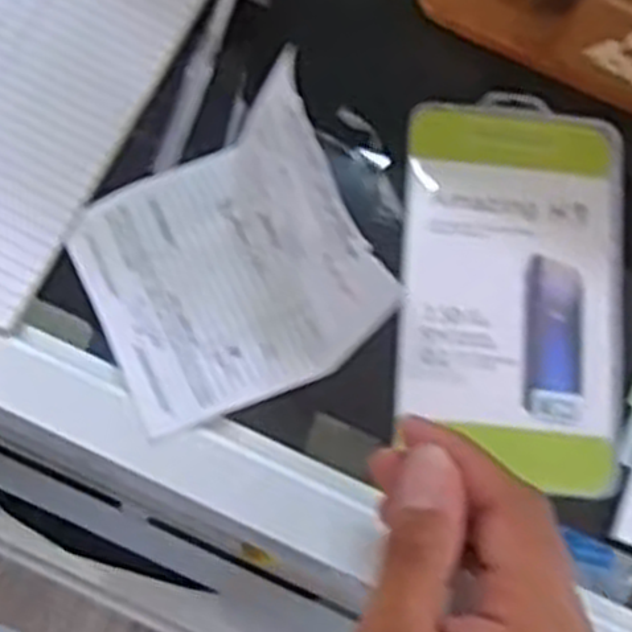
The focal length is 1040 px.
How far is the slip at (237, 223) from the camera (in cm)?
40.2
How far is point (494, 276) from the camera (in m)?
0.431
